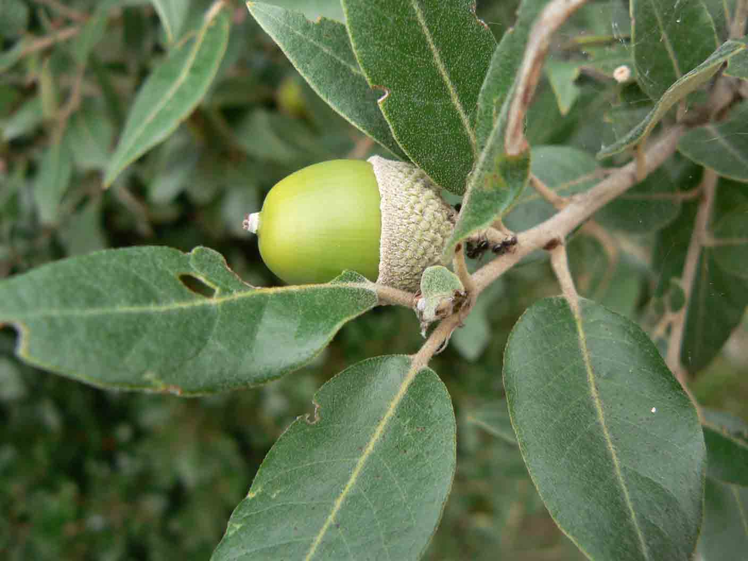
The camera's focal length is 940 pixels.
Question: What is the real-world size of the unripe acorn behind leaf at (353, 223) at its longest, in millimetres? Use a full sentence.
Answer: The physical length of the unripe acorn behind leaf at (353, 223) comes to roughly 25 mm.

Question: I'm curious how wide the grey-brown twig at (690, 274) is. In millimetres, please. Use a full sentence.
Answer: A gripper closing on the grey-brown twig at (690, 274) needs an opening of about 2 mm.

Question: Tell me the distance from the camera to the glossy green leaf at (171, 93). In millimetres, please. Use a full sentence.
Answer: The distance from the camera to the glossy green leaf at (171, 93) is 146 mm.

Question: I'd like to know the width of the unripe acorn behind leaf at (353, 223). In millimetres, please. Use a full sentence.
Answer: To grasp the unripe acorn behind leaf at (353, 223), the gripper must open about 13 mm.

